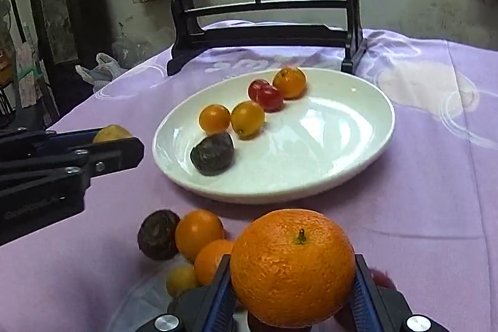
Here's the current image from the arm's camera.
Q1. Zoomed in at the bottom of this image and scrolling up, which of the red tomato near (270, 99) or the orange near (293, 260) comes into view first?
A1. The orange

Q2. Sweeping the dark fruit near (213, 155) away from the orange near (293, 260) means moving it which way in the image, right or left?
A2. Left

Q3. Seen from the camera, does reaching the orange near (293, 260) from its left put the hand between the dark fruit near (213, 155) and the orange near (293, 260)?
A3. Yes

